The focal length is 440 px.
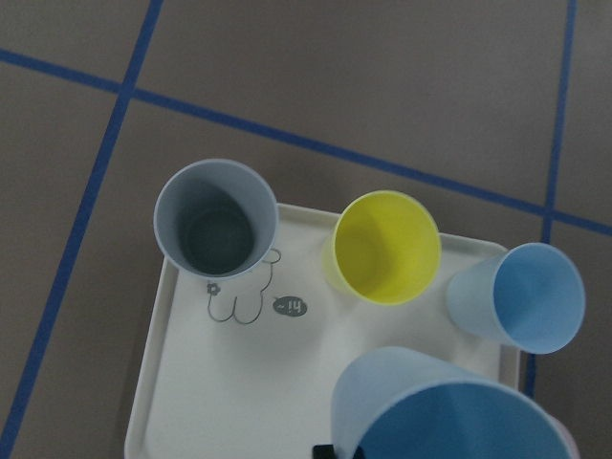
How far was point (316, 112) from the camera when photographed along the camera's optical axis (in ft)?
1.31

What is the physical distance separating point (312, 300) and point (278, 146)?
13.5cm

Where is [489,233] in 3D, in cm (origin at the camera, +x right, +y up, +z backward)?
(16.9, -0.2, -41.1)

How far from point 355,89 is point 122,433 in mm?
342

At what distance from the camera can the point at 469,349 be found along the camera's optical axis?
386mm

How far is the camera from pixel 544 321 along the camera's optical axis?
0.34 meters

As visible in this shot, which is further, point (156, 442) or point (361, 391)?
point (156, 442)

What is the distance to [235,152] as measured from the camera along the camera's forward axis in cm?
37.7

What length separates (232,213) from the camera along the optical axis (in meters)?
0.36

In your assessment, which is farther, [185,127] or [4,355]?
[185,127]

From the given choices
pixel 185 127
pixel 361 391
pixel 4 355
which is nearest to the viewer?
pixel 361 391

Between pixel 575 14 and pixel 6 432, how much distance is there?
2.115 feet

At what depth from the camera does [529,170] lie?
0.43 m

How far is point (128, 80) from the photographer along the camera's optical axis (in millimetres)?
370

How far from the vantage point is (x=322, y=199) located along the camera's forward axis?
38.5 centimetres

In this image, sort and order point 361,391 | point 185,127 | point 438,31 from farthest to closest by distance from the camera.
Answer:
point 438,31, point 185,127, point 361,391

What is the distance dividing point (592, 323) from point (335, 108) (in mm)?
313

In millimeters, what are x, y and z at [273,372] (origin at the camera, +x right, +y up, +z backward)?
(-26, -111, -350)

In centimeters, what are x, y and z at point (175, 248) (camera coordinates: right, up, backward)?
(-9.1, -1.1, -30.8)

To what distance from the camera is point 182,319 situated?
1.129ft

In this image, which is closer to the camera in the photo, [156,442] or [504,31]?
[156,442]

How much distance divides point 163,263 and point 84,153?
0.11 meters

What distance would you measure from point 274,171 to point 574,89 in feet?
1.07
